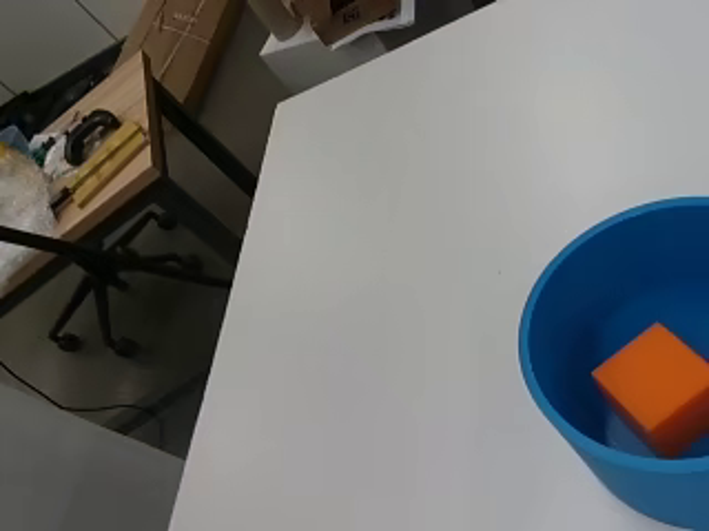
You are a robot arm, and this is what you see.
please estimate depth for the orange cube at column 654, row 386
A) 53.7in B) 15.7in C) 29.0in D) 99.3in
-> B
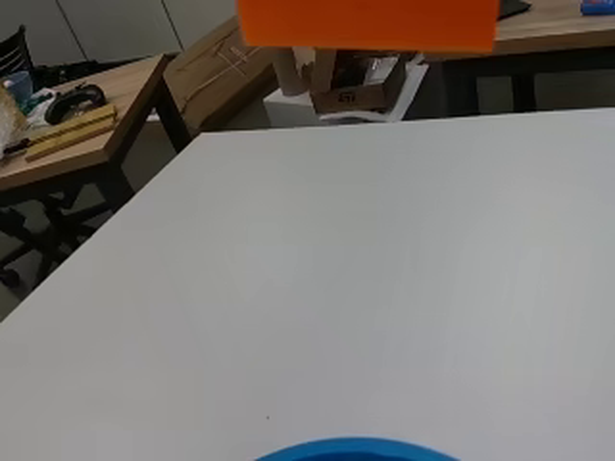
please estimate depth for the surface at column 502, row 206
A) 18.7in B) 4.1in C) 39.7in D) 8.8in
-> A
